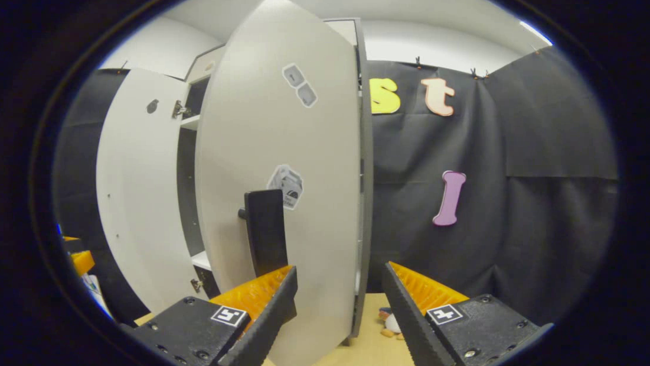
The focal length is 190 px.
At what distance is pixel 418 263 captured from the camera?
2.435 ft

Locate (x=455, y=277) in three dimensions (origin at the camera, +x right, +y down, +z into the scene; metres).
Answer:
(0.685, 0.554, 0.697)

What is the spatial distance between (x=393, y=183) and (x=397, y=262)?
41.8cm

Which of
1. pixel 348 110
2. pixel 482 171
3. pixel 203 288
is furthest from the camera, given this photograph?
pixel 482 171

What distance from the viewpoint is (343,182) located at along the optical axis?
0.298m

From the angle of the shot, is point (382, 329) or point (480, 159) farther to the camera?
point (480, 159)

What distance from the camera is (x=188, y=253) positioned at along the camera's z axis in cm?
39.4

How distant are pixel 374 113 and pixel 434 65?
1.816ft

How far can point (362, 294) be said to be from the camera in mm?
330

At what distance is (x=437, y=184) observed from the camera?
0.730m

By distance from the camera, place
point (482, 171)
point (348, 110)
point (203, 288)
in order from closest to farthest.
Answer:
point (348, 110), point (203, 288), point (482, 171)

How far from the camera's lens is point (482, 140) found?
2.192 feet

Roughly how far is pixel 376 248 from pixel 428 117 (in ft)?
2.397

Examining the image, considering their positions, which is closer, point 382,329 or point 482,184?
point 382,329

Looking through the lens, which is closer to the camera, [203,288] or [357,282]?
[357,282]

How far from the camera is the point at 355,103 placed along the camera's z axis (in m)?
0.305

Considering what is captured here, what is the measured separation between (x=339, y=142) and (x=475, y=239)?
90.8 centimetres

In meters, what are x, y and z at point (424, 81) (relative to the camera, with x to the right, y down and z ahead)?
(0.501, -0.611, 0.745)

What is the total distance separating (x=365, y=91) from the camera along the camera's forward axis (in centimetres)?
30.3

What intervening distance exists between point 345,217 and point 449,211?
0.676 metres

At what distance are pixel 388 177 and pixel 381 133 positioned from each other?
0.732 feet

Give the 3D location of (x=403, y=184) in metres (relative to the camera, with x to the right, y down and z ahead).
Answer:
(0.338, 0.006, 0.762)

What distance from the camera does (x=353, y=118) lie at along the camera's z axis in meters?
0.303
